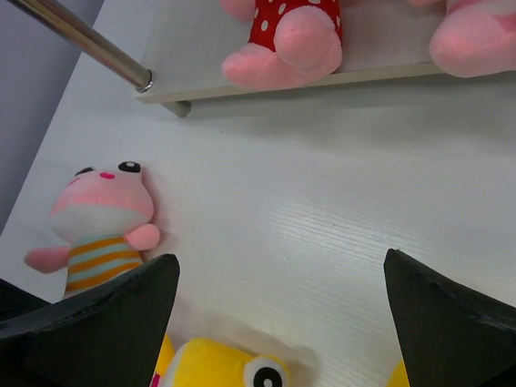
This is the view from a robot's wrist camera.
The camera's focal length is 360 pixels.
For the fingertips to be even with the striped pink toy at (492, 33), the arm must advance 12 centimetres.
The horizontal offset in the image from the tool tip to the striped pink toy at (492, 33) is 12 centimetres to the right.
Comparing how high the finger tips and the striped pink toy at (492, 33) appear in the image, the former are lower.
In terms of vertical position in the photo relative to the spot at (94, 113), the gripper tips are further down.
